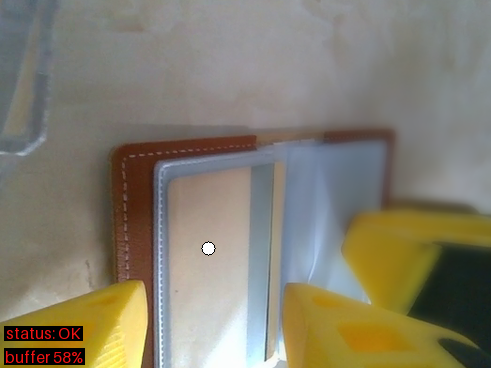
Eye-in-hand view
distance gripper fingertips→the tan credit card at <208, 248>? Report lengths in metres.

0.031 m

